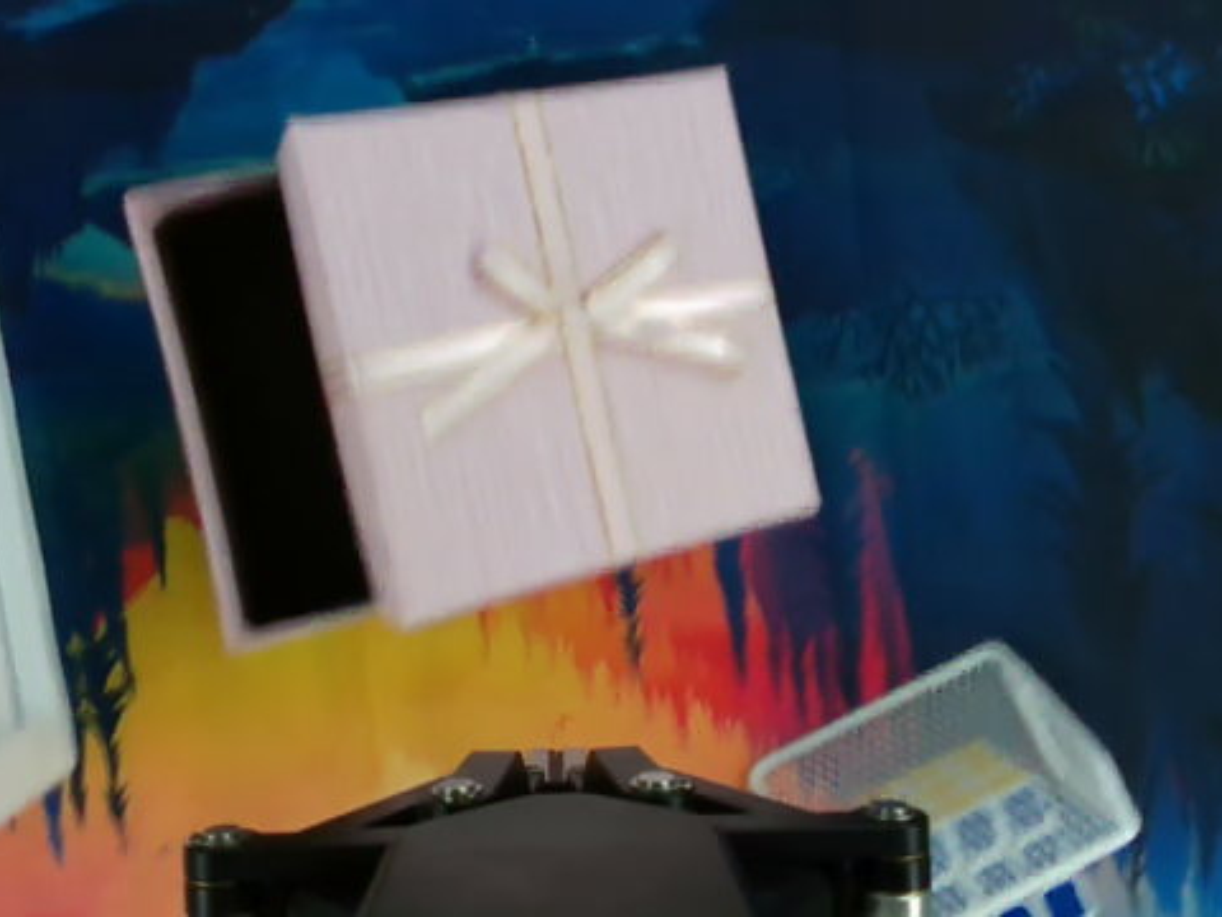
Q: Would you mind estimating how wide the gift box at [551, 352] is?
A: My estimate is 15.1 centimetres.
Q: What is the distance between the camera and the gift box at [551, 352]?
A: The camera is 36.4 centimetres from the gift box at [551, 352].
